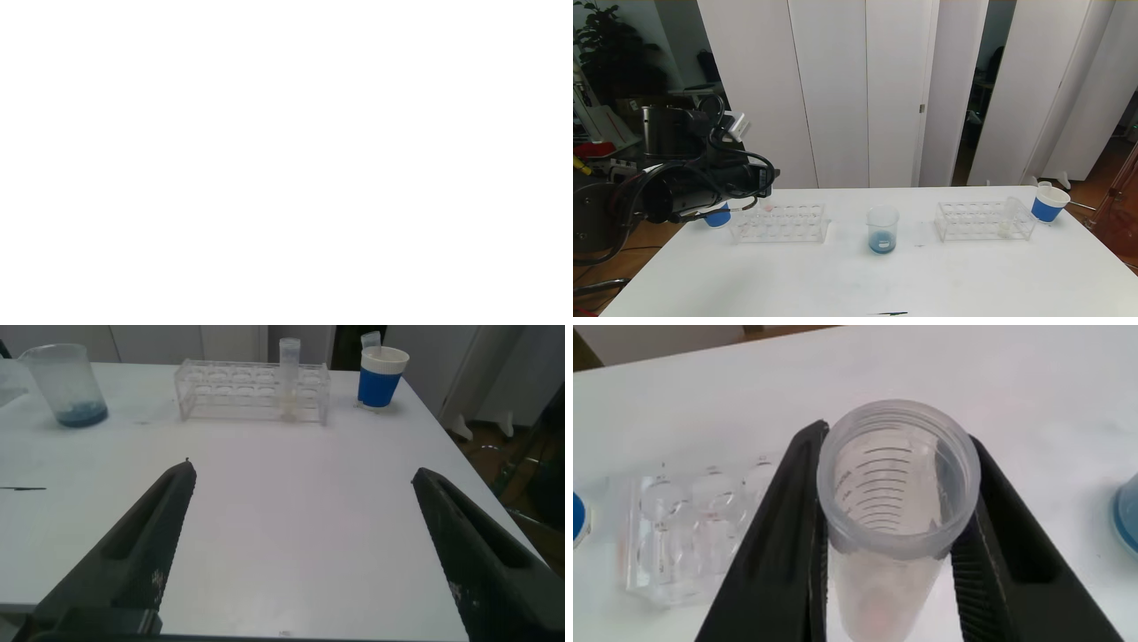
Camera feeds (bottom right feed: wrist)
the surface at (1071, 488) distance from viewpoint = 37 cm
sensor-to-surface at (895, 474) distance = 12 cm
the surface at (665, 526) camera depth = 31 cm
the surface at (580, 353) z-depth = 143 cm
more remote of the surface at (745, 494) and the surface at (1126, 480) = the surface at (1126, 480)
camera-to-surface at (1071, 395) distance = 41 cm
